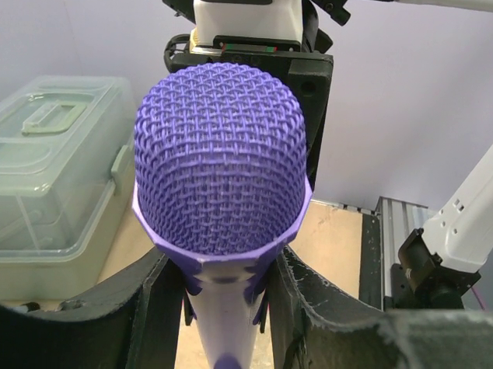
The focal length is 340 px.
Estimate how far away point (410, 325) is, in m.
0.03
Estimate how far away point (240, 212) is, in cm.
7.9
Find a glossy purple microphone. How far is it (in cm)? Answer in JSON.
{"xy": [222, 194], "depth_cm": 7.6}
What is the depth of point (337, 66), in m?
0.61
